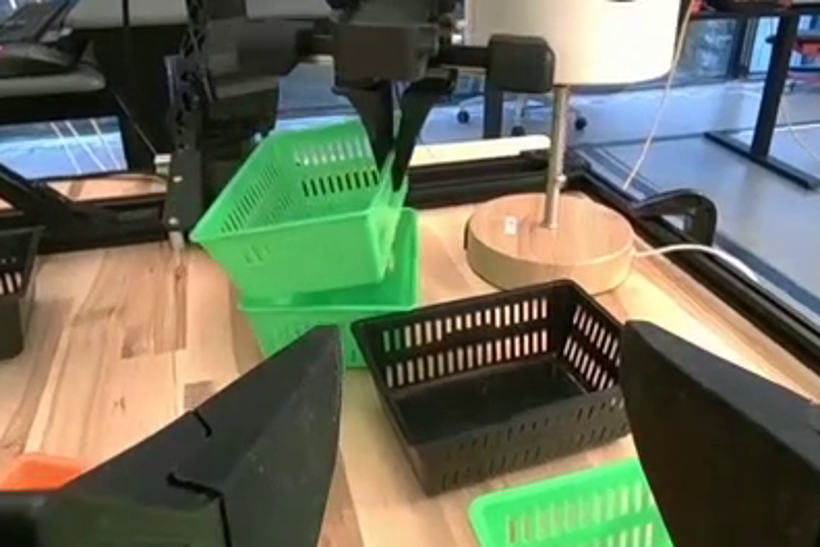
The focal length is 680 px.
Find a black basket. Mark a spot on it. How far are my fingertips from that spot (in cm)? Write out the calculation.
Where the fingertips would meet: at (492, 349), depth ≈ 10.9 cm
Black basket: at (491, 365), depth ≈ 45.2 cm
Forward = object depth − fingertip depth = 45.2 − 10.9 = 34.3 cm
Right of the fingertips ≈ 3.3 cm
Down from the fingertips ≈ 7.0 cm
Distance = √(forward² + right² + down²) = √(34.3² + 3.3² + 7.0²) = 35.2 cm
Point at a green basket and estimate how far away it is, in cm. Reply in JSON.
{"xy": [570, 531], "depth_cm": 30.1}
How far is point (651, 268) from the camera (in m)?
0.572
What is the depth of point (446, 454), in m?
0.355
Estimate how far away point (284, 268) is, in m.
0.399
